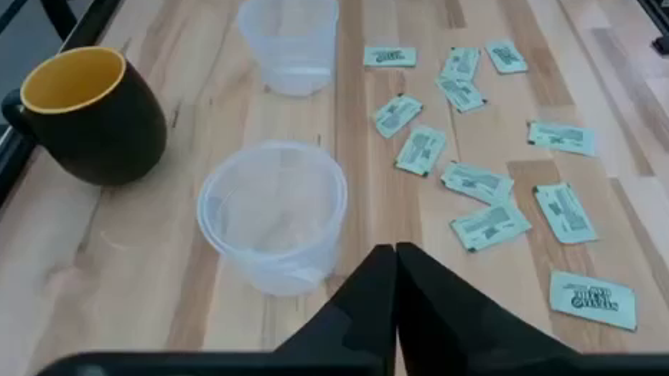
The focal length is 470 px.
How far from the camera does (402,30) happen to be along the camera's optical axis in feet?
1.940

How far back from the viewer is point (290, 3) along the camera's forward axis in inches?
20.40

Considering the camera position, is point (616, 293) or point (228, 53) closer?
point (616, 293)

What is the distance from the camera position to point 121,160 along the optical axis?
423mm

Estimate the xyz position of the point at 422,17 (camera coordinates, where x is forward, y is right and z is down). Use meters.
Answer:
(0.606, 0.117, -0.225)

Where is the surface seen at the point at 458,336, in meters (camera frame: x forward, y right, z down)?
(0.063, 0.017, 0.020)

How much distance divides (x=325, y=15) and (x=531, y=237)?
31.4 centimetres

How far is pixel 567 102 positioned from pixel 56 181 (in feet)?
1.761

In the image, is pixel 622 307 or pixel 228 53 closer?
pixel 622 307

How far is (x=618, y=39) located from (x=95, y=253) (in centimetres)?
62.0

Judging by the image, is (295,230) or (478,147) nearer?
(295,230)

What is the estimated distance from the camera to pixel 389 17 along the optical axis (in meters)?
0.613

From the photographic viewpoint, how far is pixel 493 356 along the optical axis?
0.057 meters

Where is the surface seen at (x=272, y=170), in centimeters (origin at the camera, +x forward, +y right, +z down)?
(37.9, -5.0, -1.5)

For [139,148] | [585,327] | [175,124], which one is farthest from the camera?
[175,124]

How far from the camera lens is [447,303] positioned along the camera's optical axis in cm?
7.3

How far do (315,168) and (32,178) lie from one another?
1.028ft

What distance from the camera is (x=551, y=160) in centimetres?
43.8

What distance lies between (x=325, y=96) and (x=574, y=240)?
295 mm

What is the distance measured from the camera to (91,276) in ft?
1.329

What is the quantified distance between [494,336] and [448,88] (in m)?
0.484

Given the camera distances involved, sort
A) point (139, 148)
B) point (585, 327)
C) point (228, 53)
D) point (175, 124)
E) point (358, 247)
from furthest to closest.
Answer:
1. point (228, 53)
2. point (175, 124)
3. point (139, 148)
4. point (358, 247)
5. point (585, 327)

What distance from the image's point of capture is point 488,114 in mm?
484
